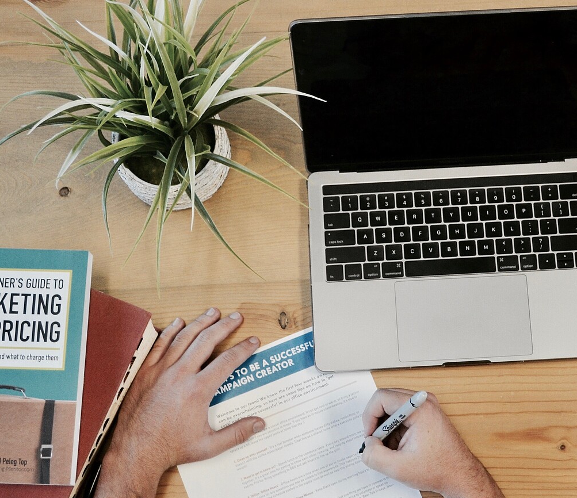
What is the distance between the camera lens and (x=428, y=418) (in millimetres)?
841

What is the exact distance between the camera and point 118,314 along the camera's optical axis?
89 cm

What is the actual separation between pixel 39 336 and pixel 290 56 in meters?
0.53

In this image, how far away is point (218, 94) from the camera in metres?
0.81

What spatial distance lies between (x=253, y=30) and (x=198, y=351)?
49 cm

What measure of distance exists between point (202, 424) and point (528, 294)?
18.5 inches

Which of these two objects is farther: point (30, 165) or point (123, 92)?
point (30, 165)

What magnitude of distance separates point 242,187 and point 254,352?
241 mm

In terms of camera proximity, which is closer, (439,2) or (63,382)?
(63,382)

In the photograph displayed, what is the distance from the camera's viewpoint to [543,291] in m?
0.88

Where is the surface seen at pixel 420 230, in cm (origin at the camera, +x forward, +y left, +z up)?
(90, -18, 3)

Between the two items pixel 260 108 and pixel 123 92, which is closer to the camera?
pixel 123 92

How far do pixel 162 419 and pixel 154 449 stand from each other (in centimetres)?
4

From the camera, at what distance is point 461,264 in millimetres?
896

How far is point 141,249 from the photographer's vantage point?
0.96 meters

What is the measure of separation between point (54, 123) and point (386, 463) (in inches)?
23.5

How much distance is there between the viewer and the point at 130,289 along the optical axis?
0.94 metres

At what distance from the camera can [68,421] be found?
851 millimetres

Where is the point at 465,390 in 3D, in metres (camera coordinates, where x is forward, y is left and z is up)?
(0.89, -0.24, -0.19)

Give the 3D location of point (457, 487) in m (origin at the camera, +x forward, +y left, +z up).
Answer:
(0.82, -0.21, -0.30)

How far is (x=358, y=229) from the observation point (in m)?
0.91
